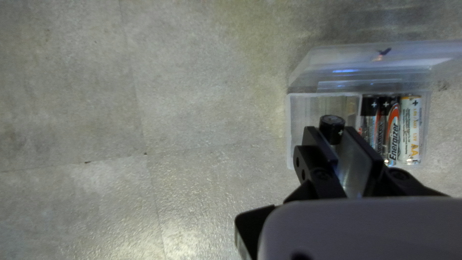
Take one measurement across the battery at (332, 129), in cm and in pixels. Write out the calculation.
Actual size ≈ 1.3 cm
Endpoints: (319, 126), (342, 132)
Size in the image = sqrt((342 - 319)^2 + (132 - 126)^2) = 24 px
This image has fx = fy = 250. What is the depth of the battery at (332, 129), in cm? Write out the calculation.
Depth = focal length * actual size / size in the image = 250 * 1.3 / 24 = 13.5 cm
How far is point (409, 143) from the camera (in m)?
0.177
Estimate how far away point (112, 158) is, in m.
0.220
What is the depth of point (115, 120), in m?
0.215
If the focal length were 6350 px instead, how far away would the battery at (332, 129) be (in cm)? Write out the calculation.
Depth = focal length * actual size / size in the image = 6350 * 1.3 / 24 = 344.0 cm
